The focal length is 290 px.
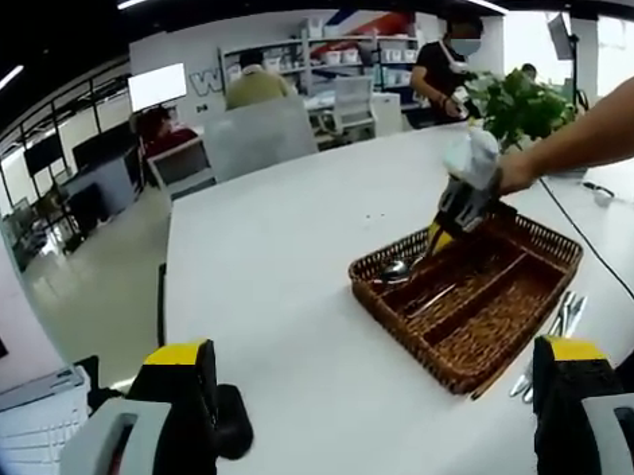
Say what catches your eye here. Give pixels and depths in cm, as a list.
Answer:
- green plant (518, 100): 60.9 cm
- tray (518, 342): 27.3 cm

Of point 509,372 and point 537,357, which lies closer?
point 537,357

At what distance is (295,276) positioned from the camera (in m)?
0.511

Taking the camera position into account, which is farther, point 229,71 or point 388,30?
point 388,30

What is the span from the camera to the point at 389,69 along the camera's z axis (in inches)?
180.57

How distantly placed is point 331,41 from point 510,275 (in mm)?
5179

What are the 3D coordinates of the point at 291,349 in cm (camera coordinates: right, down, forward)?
(-3.9, 15.4, 37.4)

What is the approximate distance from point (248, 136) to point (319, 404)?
3.402 feet

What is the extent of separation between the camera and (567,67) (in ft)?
9.480

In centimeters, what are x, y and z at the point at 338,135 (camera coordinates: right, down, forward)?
(20.2, -104.4, 277.6)

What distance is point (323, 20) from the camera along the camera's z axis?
13.002 ft

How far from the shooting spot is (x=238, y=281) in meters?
0.525

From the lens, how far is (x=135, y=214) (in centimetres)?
316.1

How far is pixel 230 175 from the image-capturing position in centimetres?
108.3

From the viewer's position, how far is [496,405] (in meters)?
0.239

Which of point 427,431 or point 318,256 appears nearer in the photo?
point 427,431

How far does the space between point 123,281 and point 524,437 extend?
258.7 centimetres

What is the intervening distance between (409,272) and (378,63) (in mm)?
4129
